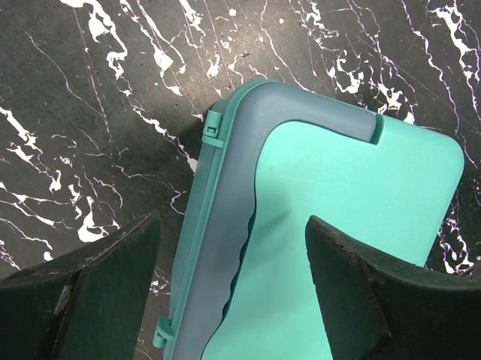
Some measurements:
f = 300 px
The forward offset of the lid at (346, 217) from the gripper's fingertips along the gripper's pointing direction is 1.4 centimetres.
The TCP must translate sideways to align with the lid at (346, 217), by 6.7 centimetres right.
